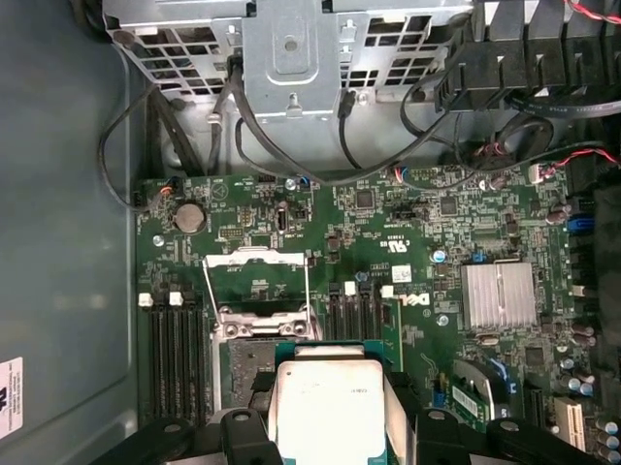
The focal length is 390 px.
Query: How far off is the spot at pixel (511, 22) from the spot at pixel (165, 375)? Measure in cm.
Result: Approximately 29.7 centimetres
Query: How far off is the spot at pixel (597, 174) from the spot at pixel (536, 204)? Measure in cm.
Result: Approximately 3.9 centimetres
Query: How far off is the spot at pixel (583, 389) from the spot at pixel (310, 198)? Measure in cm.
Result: Approximately 22.5 centimetres
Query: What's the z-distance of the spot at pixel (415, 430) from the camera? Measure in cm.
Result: Approximately 10.3 centimetres
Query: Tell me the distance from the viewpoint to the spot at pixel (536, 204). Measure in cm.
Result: Approximately 26.6 centimetres
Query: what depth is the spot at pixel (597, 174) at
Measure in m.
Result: Approximately 0.241 metres
